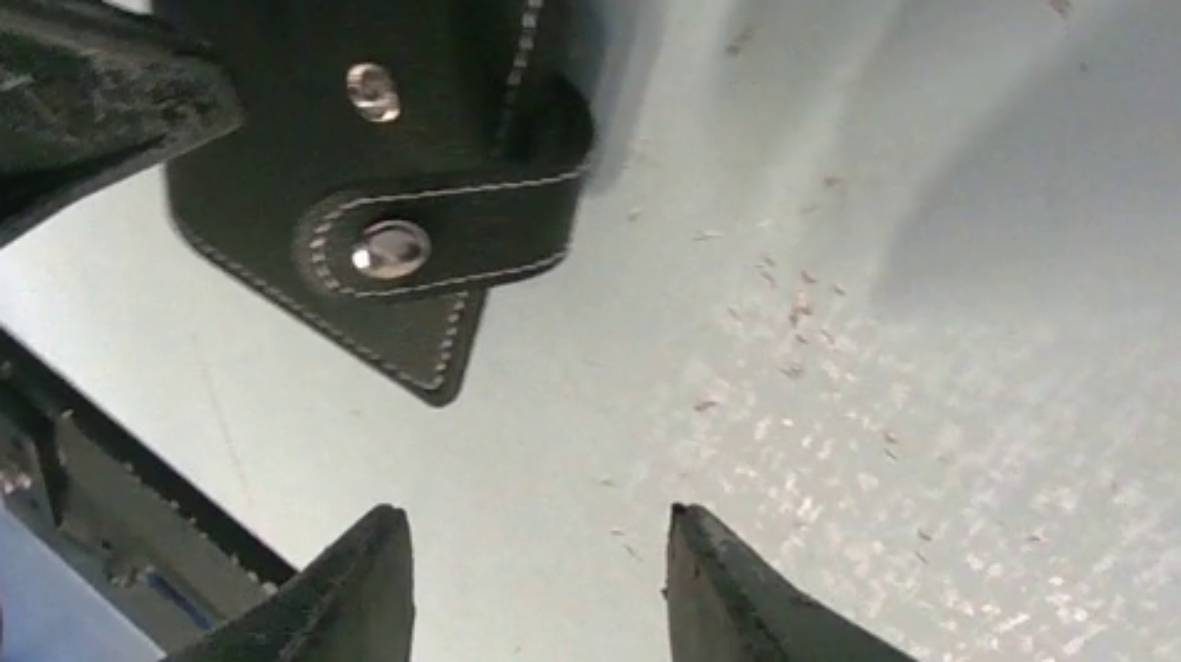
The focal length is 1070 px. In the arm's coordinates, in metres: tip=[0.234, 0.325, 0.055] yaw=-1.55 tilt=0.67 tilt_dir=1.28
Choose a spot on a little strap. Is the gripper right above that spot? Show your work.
Little strap: pixel (452, 246)
Spot straight below the gripper: (693, 378)
Error right in the image ≈ -0.021 m
Error up in the image ≈ 0.033 m
Image right, in the arm's axes = (cos(yaw), sin(yaw)) = (cos(-1.55), sin(-1.55)) = (0.021, -1.000)
Image up, in the arm's axes = (-sin(yaw), cos(yaw)) = (1.000, 0.021)
Move = error right × image right + error up × image up = -0.021 × (0.021, -1.000) + 0.033 × (1.000, 0.021) = (0.033, 0.022) m
Target = tip + move = (0.234, 0.325) + (0.033, 0.022) = (0.267, 0.347) m
Length of the move = √(0.033² + 0.022²) = 0.040 m
Lined up (within 0.02 m)? 0.040 ≥ 0.02, so no
